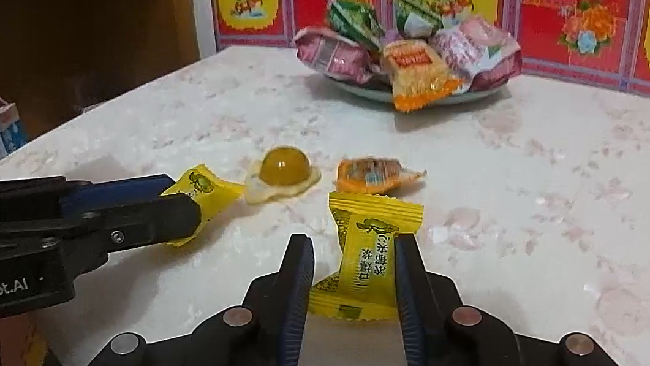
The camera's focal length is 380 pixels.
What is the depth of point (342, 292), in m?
0.12
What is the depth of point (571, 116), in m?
0.28
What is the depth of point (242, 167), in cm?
22.6
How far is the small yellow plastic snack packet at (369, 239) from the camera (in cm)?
13.5
